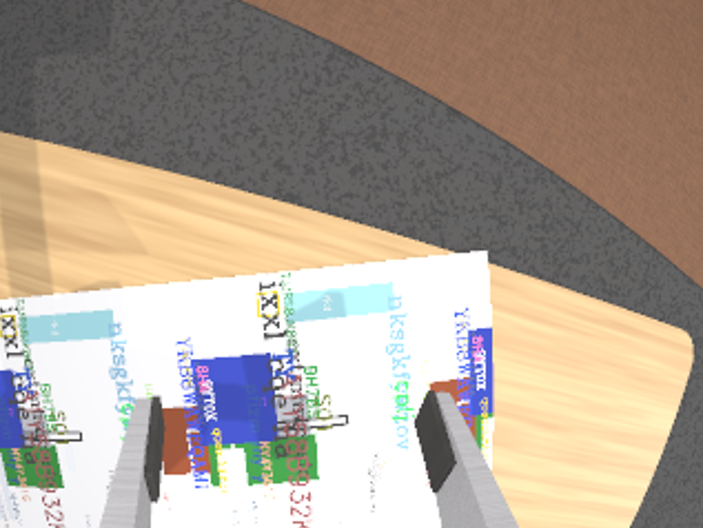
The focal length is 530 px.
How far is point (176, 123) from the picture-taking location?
16.8 centimetres

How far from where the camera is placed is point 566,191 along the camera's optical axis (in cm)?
18.9

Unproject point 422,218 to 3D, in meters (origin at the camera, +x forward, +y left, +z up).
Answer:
(0.181, -0.024, 0.015)

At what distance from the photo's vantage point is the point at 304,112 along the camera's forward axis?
0.174m

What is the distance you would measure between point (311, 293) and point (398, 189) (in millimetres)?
46

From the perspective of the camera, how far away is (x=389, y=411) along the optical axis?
18.0 cm

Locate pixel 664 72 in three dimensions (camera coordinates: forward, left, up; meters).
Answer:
(1.186, -0.849, 0.485)

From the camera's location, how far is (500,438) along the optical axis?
187 millimetres

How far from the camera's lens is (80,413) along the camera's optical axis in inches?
6.50

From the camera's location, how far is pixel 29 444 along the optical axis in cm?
16.2

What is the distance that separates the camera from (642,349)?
194 millimetres

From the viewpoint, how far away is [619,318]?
0.192 meters

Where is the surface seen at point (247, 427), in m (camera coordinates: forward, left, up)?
(0.173, 0.034, -0.056)
